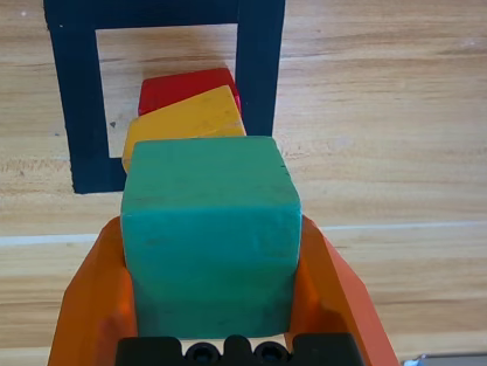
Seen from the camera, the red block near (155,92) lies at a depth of 19 cm.
